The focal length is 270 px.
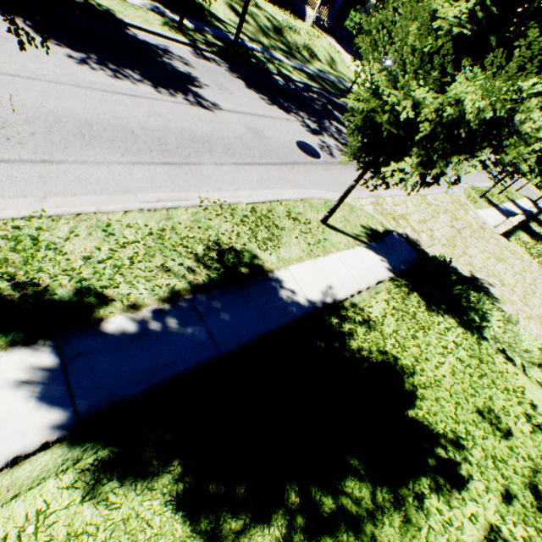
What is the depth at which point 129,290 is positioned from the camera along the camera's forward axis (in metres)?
4.00

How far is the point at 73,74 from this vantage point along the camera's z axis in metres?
6.60

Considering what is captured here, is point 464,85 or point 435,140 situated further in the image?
point 435,140

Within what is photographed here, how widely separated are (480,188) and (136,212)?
2455cm

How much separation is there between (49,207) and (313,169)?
7.62 m

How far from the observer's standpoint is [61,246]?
394 centimetres

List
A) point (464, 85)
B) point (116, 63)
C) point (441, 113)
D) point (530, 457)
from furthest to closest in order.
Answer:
point (116, 63)
point (530, 457)
point (441, 113)
point (464, 85)

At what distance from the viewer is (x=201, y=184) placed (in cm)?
636

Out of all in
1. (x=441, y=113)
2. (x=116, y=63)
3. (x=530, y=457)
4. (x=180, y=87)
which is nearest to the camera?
(x=441, y=113)

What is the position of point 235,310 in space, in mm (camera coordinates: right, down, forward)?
(-600, 672, 4625)

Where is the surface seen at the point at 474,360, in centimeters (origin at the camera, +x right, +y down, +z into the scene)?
(490, 215, 652)

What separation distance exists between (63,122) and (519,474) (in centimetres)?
1076

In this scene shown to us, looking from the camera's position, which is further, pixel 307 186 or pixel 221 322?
pixel 307 186

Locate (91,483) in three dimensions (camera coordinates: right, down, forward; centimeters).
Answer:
(-180, 214, 273)

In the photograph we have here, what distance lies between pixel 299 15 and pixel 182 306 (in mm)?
36175

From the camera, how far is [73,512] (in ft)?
8.39

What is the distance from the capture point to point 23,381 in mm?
2916

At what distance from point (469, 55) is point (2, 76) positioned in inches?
347

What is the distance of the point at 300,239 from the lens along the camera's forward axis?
6.61 meters

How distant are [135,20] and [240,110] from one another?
521 cm

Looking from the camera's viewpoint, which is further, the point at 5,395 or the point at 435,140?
the point at 435,140

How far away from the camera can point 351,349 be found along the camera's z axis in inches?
204

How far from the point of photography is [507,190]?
85.1 ft
